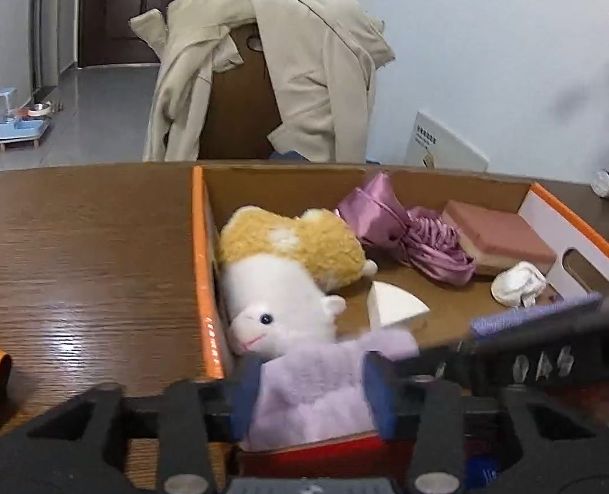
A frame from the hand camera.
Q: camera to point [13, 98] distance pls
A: 83.1 inches
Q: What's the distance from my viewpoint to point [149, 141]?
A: 37.7 inches
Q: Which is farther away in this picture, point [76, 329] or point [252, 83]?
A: point [252, 83]
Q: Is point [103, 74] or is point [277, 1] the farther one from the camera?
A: point [103, 74]
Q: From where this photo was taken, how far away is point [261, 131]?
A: 38.0 inches
